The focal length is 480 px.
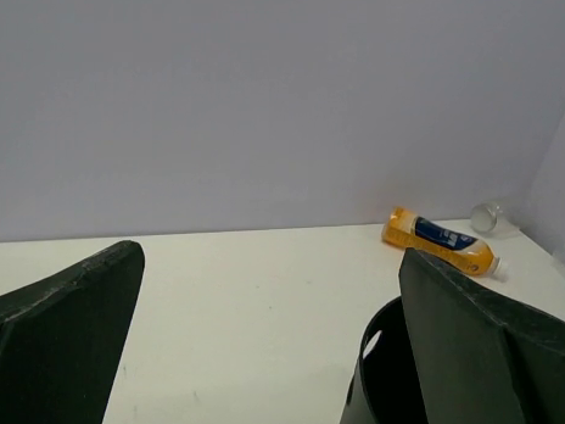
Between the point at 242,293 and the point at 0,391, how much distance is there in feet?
2.007

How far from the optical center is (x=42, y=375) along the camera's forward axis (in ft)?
0.299

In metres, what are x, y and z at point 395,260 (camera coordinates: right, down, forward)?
(0.193, 0.082, 0.819)

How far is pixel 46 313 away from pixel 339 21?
671 millimetres

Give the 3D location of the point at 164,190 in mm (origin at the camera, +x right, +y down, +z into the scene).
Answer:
(-181, -33, 738)

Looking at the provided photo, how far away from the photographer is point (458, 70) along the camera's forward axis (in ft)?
2.593

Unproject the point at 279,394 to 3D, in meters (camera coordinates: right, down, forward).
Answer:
(-0.003, 0.206, 0.545)

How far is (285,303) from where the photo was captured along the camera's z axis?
0.678 meters

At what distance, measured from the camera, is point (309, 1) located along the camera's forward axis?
0.654 metres

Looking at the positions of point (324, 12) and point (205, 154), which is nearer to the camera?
point (324, 12)

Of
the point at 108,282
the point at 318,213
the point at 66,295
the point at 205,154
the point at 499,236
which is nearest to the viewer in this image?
the point at 66,295

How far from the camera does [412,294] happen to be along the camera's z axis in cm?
13.6

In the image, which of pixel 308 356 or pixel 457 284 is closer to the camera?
pixel 457 284

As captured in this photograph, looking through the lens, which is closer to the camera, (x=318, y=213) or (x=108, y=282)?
(x=108, y=282)

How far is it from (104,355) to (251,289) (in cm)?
57.4

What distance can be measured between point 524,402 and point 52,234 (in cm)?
74.7

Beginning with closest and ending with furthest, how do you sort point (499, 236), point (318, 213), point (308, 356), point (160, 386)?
point (160, 386) → point (308, 356) → point (318, 213) → point (499, 236)

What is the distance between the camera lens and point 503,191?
984mm

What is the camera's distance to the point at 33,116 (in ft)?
2.036

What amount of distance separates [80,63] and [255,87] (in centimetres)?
23.5

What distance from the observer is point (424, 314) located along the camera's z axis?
4.91 inches

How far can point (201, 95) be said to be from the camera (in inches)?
26.63

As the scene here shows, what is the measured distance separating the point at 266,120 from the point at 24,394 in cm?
66.5
